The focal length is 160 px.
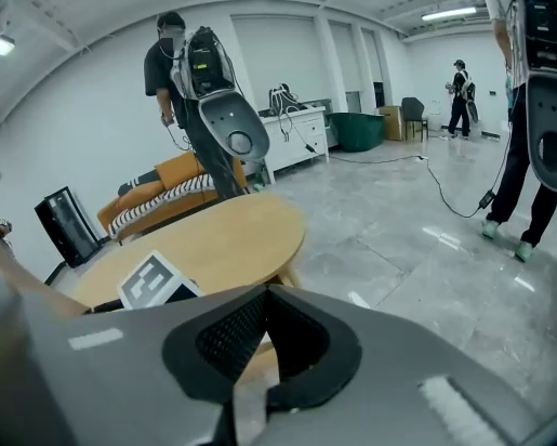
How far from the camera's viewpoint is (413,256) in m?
0.72

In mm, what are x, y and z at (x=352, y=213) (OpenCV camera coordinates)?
(532, -59, 1134)

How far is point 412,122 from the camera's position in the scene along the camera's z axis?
2275 millimetres

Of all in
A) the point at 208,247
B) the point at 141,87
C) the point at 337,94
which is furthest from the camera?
the point at 337,94

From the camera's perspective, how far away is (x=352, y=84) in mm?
2366

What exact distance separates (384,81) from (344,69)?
1241 mm

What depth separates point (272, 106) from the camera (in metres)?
1.66

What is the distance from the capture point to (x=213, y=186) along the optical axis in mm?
1507

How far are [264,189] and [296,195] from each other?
1.580 feet

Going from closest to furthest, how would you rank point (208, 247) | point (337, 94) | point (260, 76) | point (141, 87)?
point (208, 247) < point (141, 87) < point (260, 76) < point (337, 94)

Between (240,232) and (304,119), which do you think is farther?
(304,119)

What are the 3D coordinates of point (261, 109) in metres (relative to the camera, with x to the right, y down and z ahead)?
(-0.236, -1.617, 2.007)

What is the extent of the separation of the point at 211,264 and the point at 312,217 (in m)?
0.94

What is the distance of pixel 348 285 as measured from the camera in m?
0.71

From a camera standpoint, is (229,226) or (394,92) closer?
(229,226)

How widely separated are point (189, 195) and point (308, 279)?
133.8 centimetres

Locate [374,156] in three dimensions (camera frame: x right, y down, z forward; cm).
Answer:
(136.4, -90.0, 200.2)

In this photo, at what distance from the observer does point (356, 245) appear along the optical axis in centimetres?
89.2

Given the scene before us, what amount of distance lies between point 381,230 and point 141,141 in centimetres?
260.0

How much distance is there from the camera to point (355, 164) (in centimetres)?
191.1

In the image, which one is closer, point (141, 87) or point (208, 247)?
point (208, 247)

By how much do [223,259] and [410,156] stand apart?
8.156 feet

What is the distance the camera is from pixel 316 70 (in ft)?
6.62
